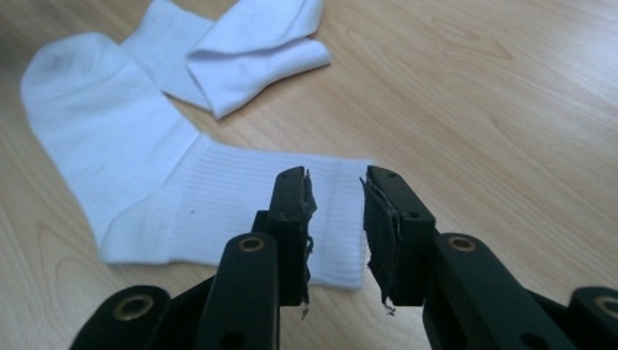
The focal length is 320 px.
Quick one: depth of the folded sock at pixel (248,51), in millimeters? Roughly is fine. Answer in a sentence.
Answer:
It's roughly 213 millimetres from the lens.
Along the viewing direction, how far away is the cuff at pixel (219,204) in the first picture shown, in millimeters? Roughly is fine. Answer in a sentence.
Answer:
I'd say 184 millimetres.
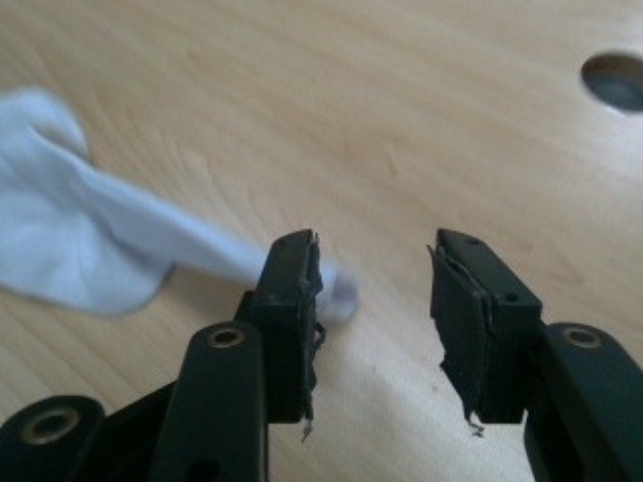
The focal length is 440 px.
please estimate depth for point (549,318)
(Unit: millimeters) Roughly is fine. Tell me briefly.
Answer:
Roughly 184 millimetres.
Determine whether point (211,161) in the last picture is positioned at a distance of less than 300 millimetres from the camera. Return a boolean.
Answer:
true
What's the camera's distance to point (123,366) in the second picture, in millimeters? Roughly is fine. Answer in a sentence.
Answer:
I'd say 188 millimetres.
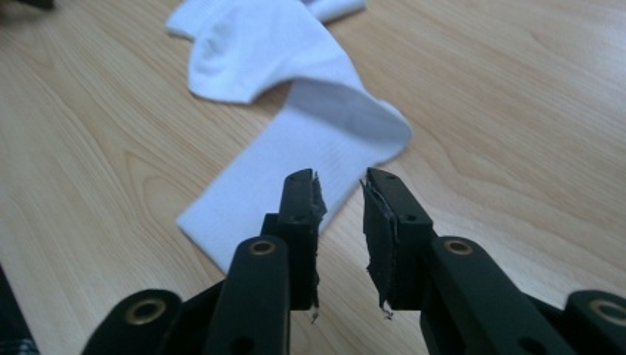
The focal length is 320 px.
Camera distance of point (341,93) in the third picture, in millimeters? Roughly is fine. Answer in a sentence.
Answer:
That's 198 millimetres.
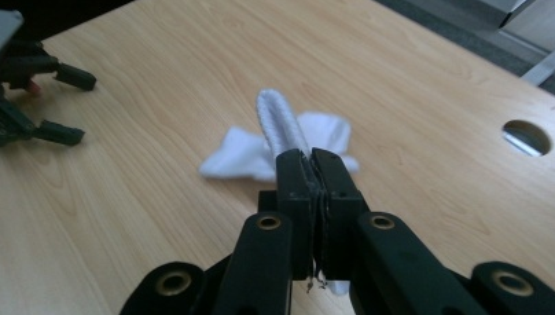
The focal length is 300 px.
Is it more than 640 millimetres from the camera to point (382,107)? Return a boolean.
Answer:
false
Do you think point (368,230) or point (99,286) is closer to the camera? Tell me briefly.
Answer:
Closer: point (368,230)
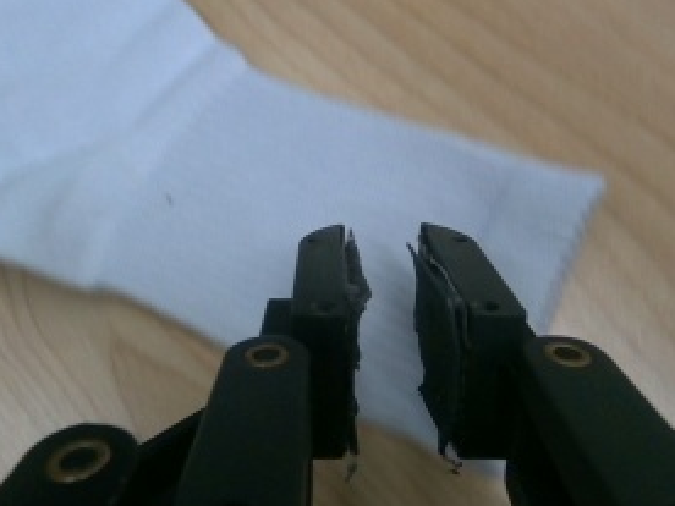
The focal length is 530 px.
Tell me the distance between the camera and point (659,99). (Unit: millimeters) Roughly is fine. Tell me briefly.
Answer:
Roughly 137 millimetres from the viewpoint.
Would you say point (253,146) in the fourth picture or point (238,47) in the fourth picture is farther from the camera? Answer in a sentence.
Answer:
I think point (238,47) in the fourth picture.
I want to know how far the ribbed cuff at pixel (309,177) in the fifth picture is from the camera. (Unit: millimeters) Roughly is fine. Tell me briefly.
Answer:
141 millimetres or so.
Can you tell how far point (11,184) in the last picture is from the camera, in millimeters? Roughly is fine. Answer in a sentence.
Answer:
That's 152 millimetres.
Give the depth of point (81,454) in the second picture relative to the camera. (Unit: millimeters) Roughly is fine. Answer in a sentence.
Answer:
Its depth is about 52 millimetres.
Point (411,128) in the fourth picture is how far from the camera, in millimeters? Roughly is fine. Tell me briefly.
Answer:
Close to 341 millimetres.
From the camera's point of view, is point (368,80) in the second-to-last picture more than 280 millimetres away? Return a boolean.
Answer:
true
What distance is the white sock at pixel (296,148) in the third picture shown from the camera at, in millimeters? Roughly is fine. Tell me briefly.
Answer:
Roughly 199 millimetres.
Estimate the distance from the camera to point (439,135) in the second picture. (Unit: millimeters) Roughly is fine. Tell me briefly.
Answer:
Somewhere near 234 millimetres.
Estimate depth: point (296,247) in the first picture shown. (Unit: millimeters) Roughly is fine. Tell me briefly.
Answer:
Close to 78 millimetres.
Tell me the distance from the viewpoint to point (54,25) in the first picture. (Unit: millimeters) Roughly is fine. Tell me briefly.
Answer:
262 millimetres from the camera.
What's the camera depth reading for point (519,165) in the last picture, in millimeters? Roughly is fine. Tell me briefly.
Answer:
Roughly 135 millimetres from the viewpoint.
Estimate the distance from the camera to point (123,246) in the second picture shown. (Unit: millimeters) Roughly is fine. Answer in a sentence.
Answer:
I'd say 211 millimetres.
